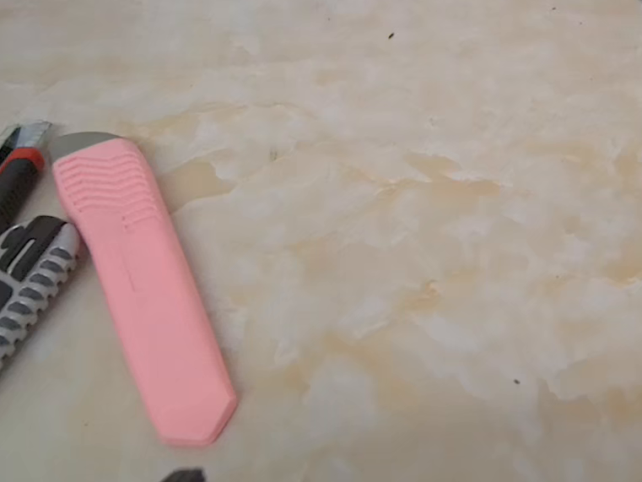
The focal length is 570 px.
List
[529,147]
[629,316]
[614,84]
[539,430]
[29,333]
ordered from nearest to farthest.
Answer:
[539,430]
[629,316]
[29,333]
[529,147]
[614,84]

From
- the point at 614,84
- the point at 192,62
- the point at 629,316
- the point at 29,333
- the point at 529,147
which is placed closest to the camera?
the point at 629,316

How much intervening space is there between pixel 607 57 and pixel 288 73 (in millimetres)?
193

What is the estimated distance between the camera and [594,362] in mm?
194

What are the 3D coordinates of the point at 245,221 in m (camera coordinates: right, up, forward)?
(-0.029, 0.009, 0.263)

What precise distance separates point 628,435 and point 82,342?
194mm

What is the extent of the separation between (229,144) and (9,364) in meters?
0.120

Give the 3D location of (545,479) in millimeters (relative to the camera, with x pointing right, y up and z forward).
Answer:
(71, -71, 173)

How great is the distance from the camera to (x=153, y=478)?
7.84 inches

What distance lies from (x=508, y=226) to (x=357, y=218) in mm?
67

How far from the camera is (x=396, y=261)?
0.238m

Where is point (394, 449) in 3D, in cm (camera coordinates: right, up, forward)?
(2.5, -6.2, 18.9)

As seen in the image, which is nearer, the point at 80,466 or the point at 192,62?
the point at 80,466

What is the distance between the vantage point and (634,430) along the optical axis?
0.176 metres

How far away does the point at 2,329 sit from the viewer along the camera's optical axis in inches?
9.04

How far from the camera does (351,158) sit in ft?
0.926

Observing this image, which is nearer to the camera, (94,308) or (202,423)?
(202,423)

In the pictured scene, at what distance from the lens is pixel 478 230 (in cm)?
24.2

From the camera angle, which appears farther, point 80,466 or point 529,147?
point 529,147

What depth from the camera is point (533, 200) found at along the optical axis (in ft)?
0.812

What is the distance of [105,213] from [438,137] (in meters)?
0.148

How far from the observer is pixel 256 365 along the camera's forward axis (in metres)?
0.218

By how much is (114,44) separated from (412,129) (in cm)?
18.8
